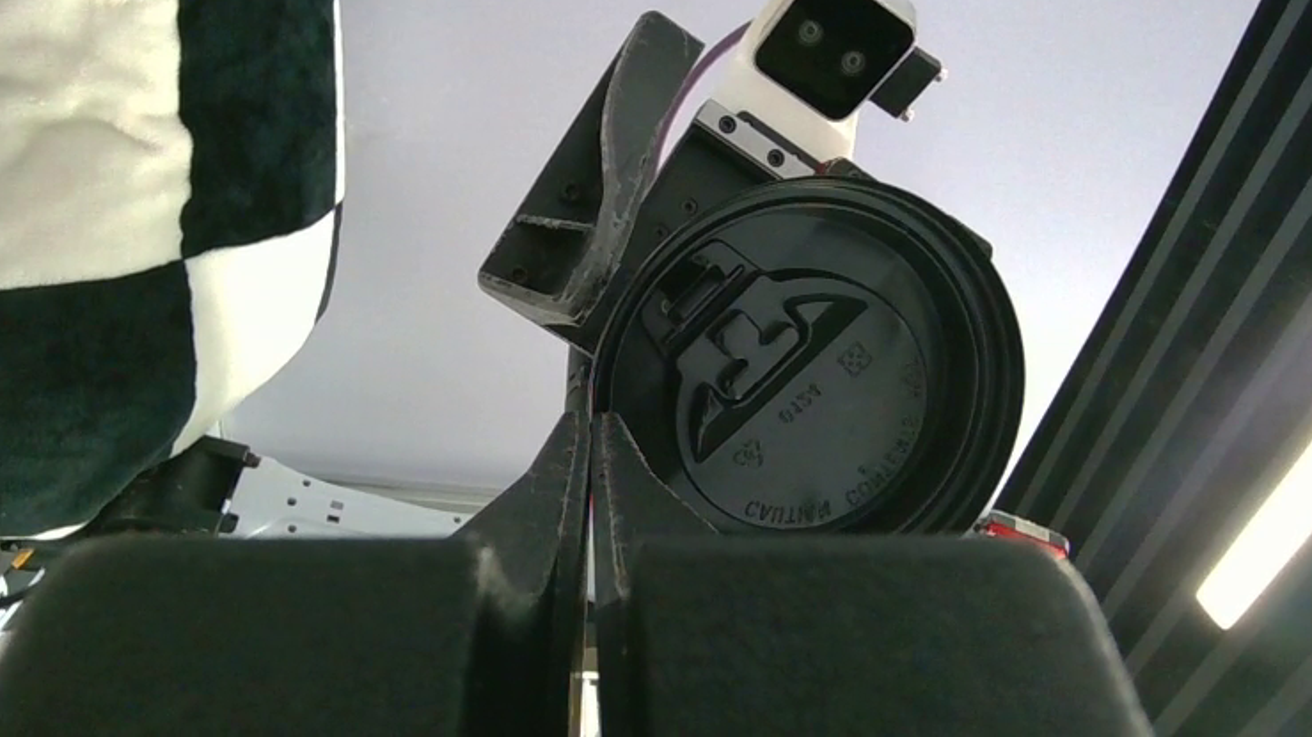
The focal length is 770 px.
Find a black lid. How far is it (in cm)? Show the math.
Position in the image: (812, 350)
Edge pixels: (597, 352), (1021, 356)
Span in pixels = √((1021 - 597)² + (356 - 352)²) = 424 px
Real span ≈ 8.6 cm
Depth = focal length × real span / span in pixels = 770 × 8.6 / 424 = 15.6 cm
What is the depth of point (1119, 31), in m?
0.681
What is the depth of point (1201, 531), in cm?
174.2
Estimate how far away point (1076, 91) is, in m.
0.707
